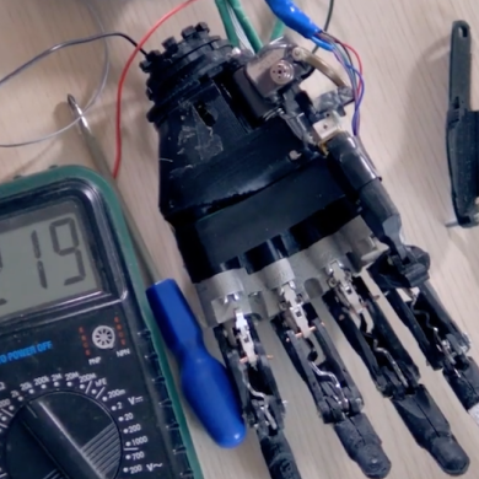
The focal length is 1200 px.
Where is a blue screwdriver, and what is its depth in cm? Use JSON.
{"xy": [178, 326], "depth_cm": 50.0}
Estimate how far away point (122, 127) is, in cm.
52.7
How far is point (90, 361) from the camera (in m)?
0.48
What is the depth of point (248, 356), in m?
0.49
